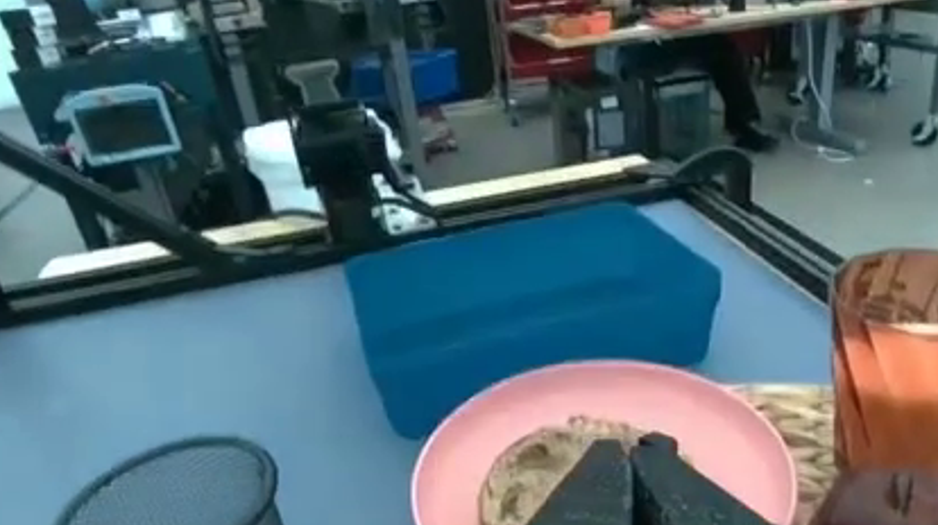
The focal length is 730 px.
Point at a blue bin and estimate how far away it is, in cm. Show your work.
Position in the image: (492, 302)
Endpoints: (366, 352), (715, 265)
Apparent size = √((715 − 366)² + (352 − 265)²) = 360 px
Real size ≈ 28.7 cm
Distance = focal length × real size / apparent size = 730 × 28.7 / 360 = 58.2 cm
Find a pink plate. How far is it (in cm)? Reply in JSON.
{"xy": [660, 397], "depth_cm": 44.5}
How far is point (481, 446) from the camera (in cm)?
42.7
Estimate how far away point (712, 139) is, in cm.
347.5
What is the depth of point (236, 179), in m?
2.816
